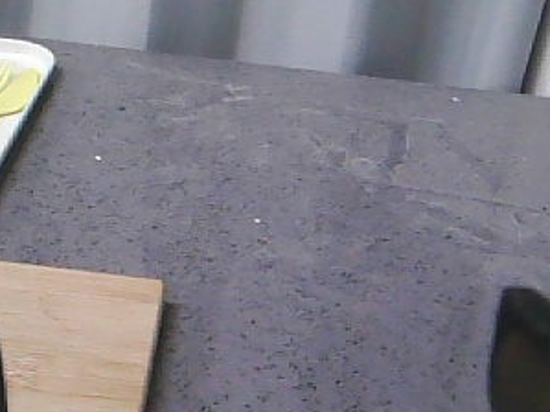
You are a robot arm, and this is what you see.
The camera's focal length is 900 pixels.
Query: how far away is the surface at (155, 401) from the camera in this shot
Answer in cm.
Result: 40.6
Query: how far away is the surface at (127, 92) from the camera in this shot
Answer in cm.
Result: 67.7
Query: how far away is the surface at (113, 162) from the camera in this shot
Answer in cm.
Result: 58.1
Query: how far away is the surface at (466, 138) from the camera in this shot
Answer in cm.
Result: 68.4
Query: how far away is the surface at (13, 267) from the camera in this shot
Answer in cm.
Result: 44.6
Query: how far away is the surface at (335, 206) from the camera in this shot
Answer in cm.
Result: 57.2
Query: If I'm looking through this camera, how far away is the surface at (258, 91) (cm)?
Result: 71.2
